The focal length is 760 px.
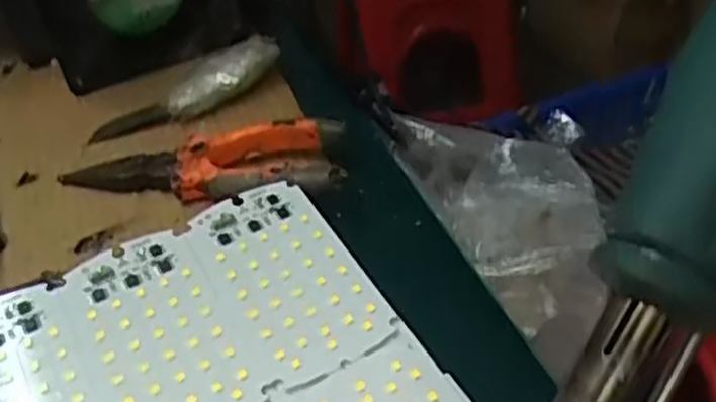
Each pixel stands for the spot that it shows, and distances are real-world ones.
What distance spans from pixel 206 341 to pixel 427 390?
0.078 metres

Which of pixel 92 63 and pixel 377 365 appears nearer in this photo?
pixel 377 365

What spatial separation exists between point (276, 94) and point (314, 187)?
0.338ft

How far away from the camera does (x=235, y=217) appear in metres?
0.301

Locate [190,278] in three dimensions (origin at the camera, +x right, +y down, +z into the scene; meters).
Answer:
(-0.062, 0.029, 0.282)

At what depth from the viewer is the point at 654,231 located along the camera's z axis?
0.457 ft

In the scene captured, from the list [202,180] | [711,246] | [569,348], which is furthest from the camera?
[569,348]

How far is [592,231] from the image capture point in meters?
0.571

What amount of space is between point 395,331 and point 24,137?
28.3cm

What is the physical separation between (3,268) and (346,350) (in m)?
0.194

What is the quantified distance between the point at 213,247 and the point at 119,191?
127 millimetres

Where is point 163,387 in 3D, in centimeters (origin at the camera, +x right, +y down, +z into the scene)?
(-6.5, 6.2, 25.3)

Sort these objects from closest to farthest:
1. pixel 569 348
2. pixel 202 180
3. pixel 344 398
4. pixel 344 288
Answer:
1. pixel 344 398
2. pixel 344 288
3. pixel 202 180
4. pixel 569 348

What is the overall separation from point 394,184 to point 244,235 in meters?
0.113

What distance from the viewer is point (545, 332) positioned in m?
0.482

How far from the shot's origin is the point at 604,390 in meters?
0.139

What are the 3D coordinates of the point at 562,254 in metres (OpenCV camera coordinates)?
(0.149, 0.039, 0.555)

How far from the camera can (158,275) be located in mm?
282

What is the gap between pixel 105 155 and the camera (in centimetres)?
41.9

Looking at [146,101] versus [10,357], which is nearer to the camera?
[10,357]

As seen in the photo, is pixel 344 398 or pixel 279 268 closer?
pixel 344 398

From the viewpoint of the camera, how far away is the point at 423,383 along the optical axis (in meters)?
0.251

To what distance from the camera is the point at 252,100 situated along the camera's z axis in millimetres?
442
